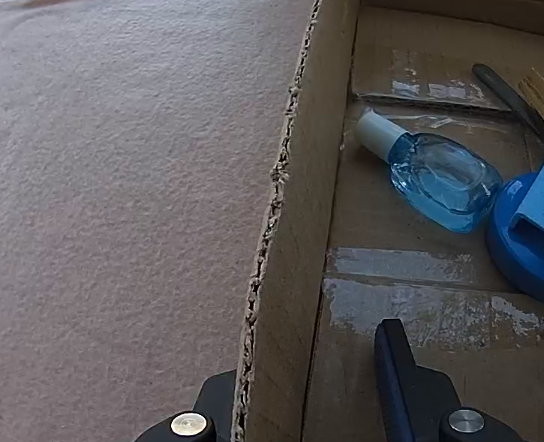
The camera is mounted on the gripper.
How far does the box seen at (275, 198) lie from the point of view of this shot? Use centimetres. 8.9 centimetres
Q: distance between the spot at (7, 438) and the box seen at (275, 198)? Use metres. 0.124 metres
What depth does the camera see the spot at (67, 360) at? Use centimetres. 13.9 centimetres
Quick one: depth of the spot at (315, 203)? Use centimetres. 12.7 centimetres
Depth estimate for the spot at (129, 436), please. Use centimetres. 12.4 centimetres
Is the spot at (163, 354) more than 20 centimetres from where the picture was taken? no
